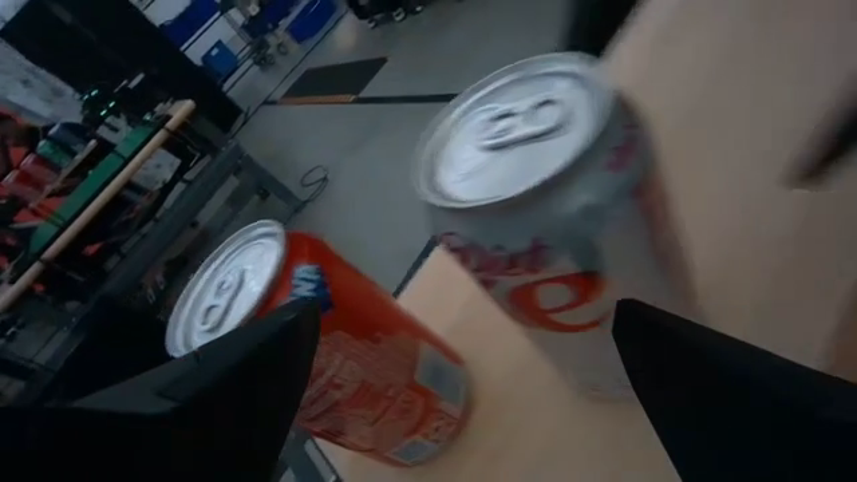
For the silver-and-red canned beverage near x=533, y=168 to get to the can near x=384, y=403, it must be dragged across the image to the left.
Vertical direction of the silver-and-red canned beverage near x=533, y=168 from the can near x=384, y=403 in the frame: up
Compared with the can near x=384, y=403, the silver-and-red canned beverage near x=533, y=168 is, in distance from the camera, closer.
